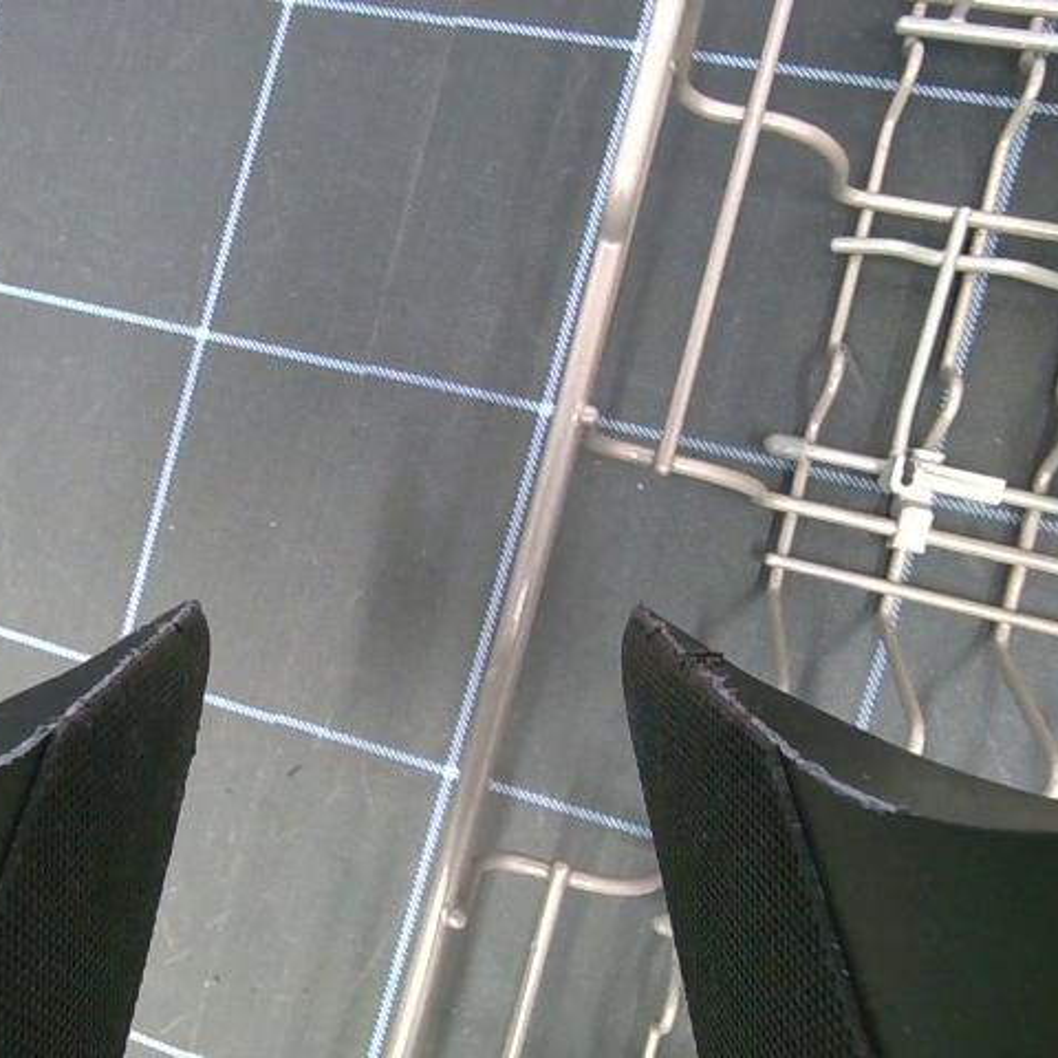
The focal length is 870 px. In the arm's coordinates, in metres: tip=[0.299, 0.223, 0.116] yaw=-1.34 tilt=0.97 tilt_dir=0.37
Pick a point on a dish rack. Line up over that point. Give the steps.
Dish rack: pixel (922, 486)
Where the gripper would land: (488, 618)
Error right in the picture ≈ 0.112 m
Error up in the picture ≈ 0.035 m
Picture right, in the arm's axes = (cos(yaw), sin(yaw)) = (cos(-1.34), sin(-1.34)) = (0.229, -0.973)
Picture up, in the arm's axes = (-sin(yaw), cos(yaw)) = (0.973, 0.229)
Move = error right * picture right + error up * picture up = 0.112 * (0.229, -0.973) + 0.035 * (0.973, 0.229) = (0.060, -0.101) m
Target = tip + move = (0.299, 0.223) + (0.060, -0.101) = (0.359, 0.122) m
Distance to move = sqrt(0.060^2 + (-0.101)^2) = 0.117 m
Lined up before moving (within 0.02 m)? 0.117 >= 0.02, so no
